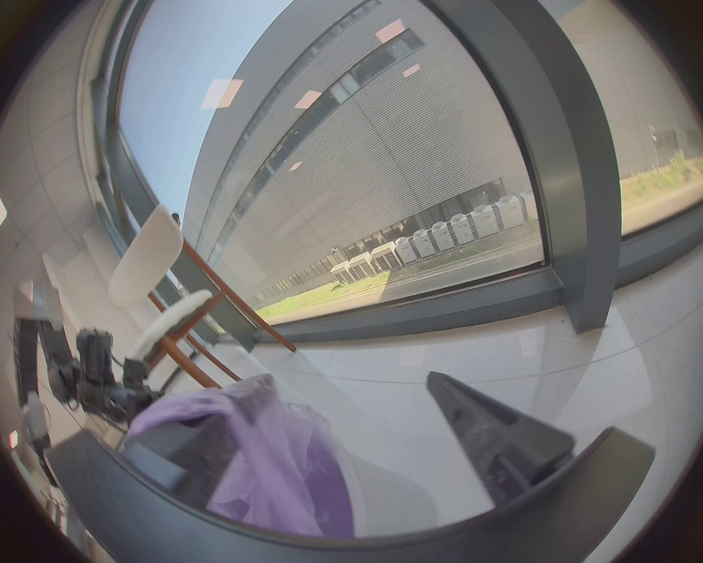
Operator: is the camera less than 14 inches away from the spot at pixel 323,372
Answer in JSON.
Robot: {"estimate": false}
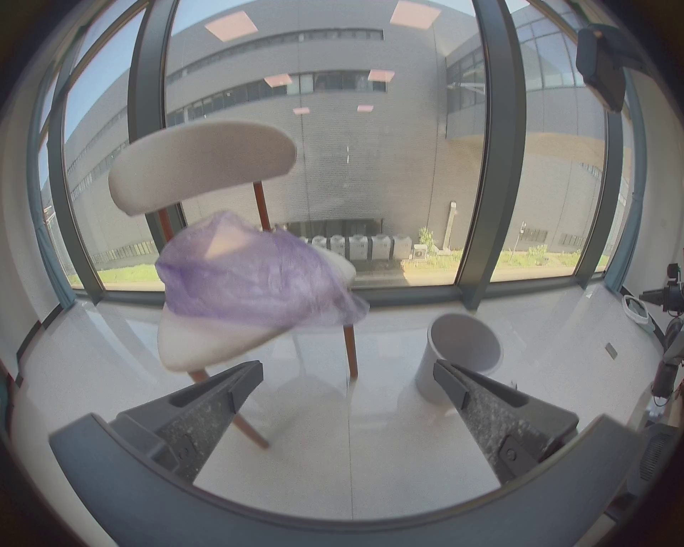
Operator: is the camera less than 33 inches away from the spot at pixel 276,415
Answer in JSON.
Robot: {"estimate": true}
